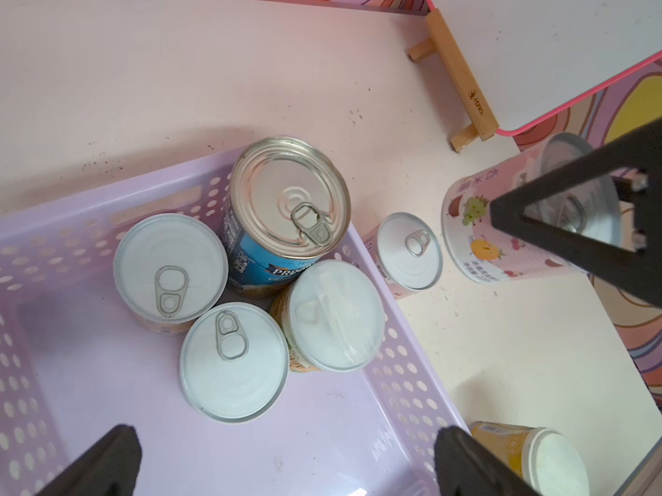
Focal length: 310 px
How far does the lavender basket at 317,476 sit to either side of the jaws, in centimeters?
right: 2.7 cm
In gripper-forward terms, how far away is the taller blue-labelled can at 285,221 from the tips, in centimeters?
13.2 cm
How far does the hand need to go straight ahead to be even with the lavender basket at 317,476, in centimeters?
9.9 cm
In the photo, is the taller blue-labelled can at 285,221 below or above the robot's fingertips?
above
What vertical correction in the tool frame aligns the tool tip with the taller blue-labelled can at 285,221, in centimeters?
up: 2.0 cm
